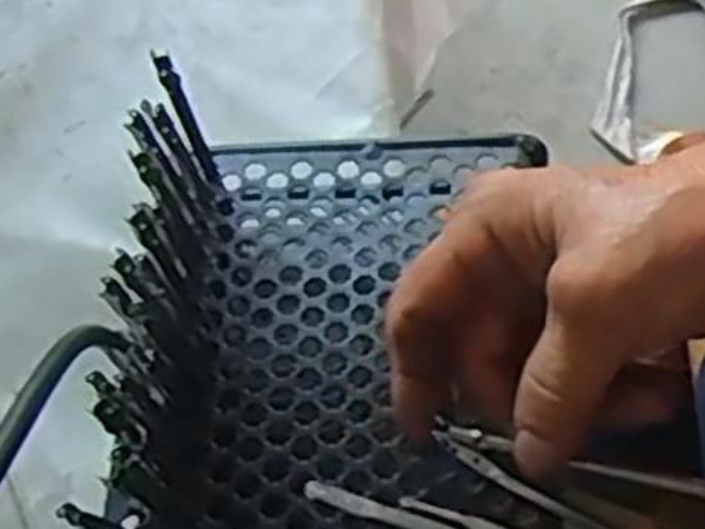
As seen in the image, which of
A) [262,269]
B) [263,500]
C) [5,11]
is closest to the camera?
[263,500]

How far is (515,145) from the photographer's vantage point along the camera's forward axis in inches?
16.27

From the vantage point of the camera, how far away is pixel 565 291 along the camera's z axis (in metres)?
0.291

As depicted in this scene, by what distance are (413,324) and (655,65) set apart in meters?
0.919

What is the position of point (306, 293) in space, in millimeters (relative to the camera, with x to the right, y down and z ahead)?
(-16, 10, 390)

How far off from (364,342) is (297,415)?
0.109 feet

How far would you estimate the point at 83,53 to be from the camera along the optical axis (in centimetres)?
55.0

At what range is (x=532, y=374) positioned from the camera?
0.305 meters

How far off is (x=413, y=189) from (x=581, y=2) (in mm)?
878

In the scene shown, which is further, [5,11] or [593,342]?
[5,11]

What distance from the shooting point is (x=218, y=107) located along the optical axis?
525 mm

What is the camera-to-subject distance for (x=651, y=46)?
1.173 meters

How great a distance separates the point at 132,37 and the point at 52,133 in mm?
63

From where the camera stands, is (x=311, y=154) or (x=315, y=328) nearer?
(x=315, y=328)

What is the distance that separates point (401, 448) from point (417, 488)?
14 millimetres

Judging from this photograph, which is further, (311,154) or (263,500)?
(311,154)

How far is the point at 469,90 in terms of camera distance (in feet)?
3.813

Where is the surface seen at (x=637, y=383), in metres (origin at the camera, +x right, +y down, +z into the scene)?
(0.081, 0.034, 0.311)

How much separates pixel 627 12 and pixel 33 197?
2.802 ft

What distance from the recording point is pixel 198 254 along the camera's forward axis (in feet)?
1.329

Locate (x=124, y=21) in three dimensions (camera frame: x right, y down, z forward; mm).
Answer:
(-114, -122, 557)

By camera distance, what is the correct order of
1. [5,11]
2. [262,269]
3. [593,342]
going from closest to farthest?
[593,342] → [262,269] → [5,11]

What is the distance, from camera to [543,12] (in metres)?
1.206
